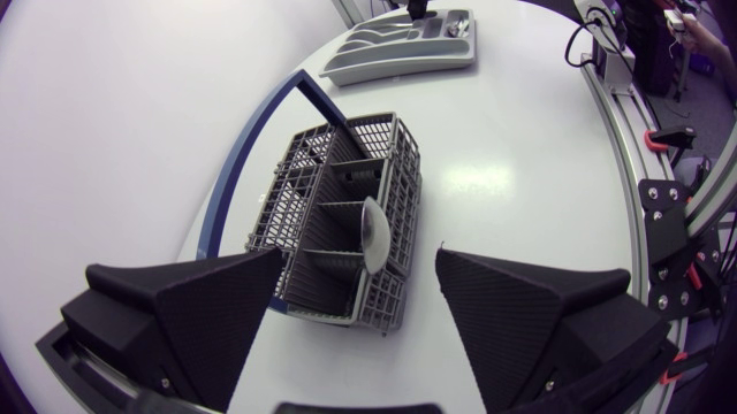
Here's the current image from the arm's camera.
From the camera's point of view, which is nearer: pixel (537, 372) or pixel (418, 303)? Pixel (537, 372)
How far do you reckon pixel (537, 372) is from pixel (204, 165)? 31.1 inches
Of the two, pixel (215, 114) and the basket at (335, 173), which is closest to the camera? The basket at (335, 173)
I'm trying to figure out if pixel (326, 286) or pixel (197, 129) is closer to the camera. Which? Pixel (326, 286)
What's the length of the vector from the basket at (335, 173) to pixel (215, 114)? 23.3 inches
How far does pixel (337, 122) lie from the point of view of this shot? 12.0 inches
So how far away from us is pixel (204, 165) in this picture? 25.8 inches
